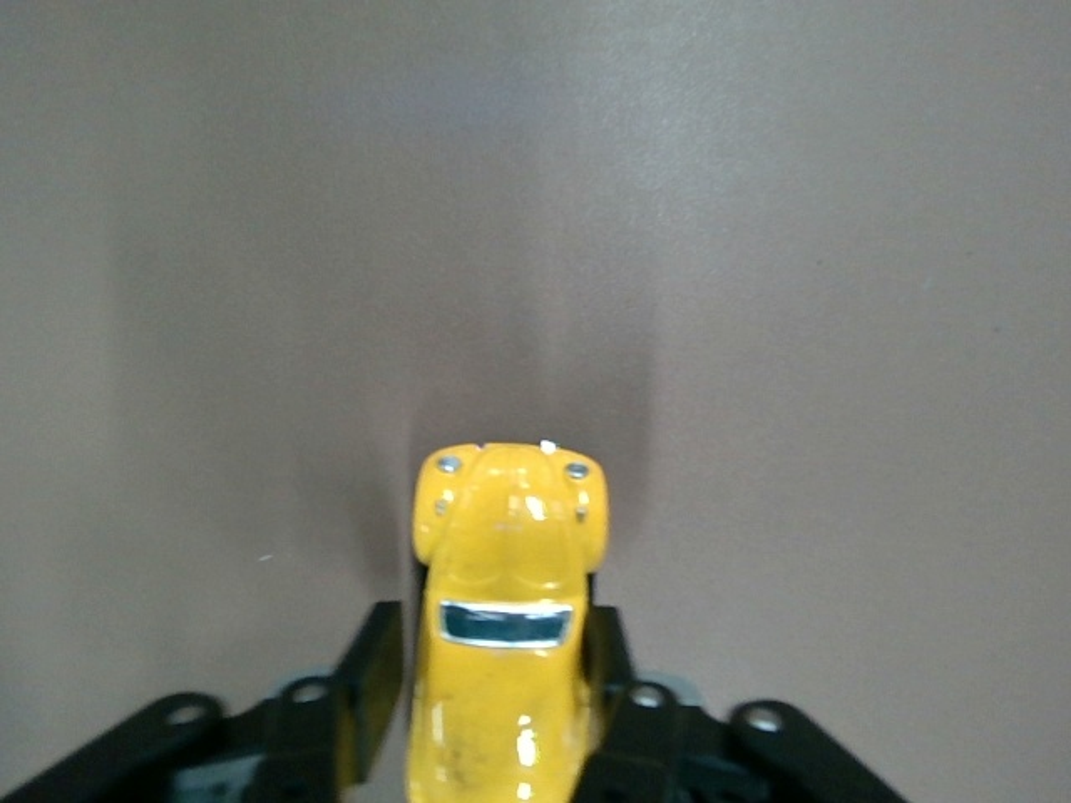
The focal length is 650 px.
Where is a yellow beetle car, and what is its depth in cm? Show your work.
Position in the image: (511, 517)
Edges: (421, 620), (583, 624)
Span in the image = √((583 − 421)² + (624 − 620)²) = 162 px
Physical span ≈ 3.5 cm
Depth = focal length × physical span ÷ span in the image = 650 × 3.5 ÷ 162 = 14.0 cm
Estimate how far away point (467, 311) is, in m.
0.17
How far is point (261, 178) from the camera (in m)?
0.17
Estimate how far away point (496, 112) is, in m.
0.17
